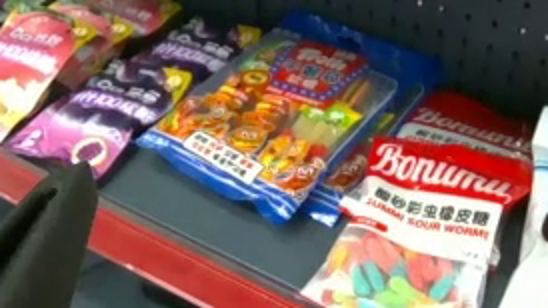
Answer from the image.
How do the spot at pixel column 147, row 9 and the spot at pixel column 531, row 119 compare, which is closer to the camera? It looks like the spot at pixel column 531, row 119 is nearer.
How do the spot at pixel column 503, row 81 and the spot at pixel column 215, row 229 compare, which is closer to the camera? It looks like the spot at pixel column 215, row 229 is nearer.
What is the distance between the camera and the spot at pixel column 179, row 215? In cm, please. 53.7 cm.
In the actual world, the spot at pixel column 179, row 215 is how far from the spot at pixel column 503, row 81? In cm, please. Around 32.5 cm, point to point.
